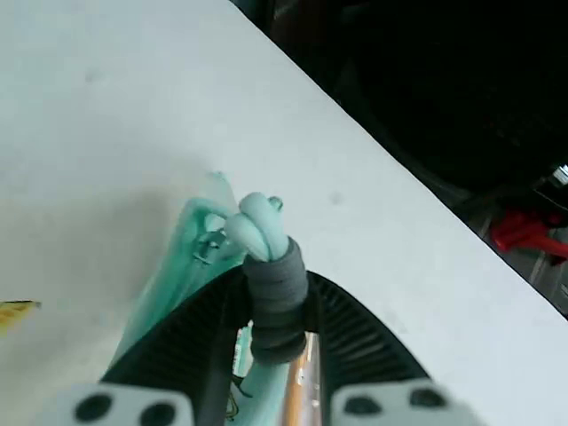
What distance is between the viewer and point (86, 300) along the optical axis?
0.326m

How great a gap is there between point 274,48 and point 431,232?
0.948 ft

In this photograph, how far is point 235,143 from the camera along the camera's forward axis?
0.424m

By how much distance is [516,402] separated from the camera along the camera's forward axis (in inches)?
16.57

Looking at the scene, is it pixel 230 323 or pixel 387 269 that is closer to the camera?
pixel 230 323

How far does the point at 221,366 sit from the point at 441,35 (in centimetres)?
65.6

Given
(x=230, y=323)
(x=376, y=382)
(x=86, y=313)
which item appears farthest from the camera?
(x=86, y=313)

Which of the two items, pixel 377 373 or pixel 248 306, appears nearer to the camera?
pixel 377 373

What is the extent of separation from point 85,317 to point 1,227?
0.100 meters

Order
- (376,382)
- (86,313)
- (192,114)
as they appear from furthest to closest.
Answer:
(192,114)
(86,313)
(376,382)

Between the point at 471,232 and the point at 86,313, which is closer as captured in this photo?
the point at 86,313

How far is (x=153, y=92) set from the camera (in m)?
0.413

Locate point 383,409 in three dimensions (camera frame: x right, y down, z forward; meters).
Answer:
(0.017, 0.037, 0.075)

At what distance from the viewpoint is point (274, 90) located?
0.464m

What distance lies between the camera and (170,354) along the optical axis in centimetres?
9.3

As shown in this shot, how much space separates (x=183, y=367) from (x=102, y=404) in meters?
0.018

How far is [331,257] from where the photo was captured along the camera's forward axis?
41.2 cm

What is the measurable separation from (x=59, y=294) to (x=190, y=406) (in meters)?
0.299

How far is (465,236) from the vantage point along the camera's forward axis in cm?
48.0

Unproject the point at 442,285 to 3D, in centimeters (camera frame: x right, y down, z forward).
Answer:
(16.5, 8.0, 44.4)

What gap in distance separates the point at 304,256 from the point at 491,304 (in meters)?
0.228

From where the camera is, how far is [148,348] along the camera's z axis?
0.095 meters

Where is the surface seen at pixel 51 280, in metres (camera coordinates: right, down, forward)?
(-0.194, 0.054, 0.323)
